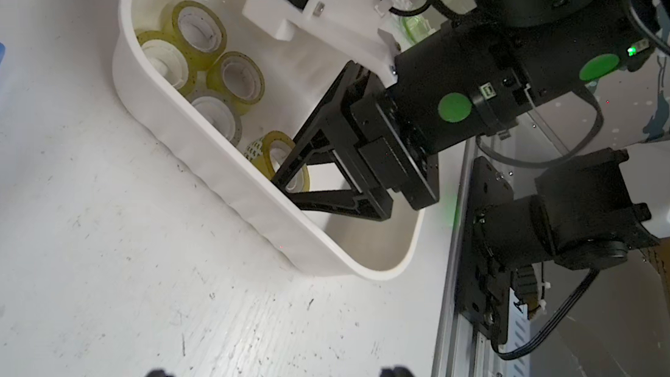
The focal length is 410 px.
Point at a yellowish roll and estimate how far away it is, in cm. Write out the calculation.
Pixel: (232, 76)
Endpoints: (215, 62), (261, 99)
Apparent size = sqrt((261 - 215)^2 + (99 - 62)^2) = 59 px
Actual size: about 4.4 cm
Distance = focal length * actual size / apparent size = 410 * 4.4 / 59 = 30.6 cm
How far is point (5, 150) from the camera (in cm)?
22.3
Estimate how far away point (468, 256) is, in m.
0.424
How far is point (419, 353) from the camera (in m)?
0.350
